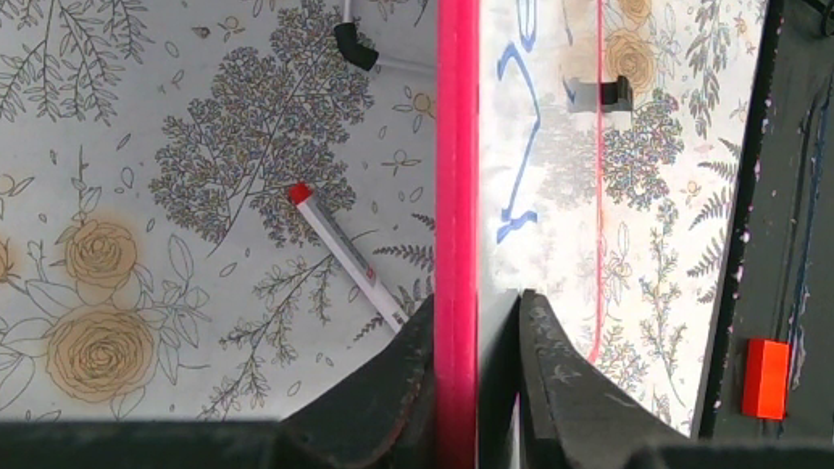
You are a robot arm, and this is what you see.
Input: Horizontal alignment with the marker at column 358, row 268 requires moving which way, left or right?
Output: left
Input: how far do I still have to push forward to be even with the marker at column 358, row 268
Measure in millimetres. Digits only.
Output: 114
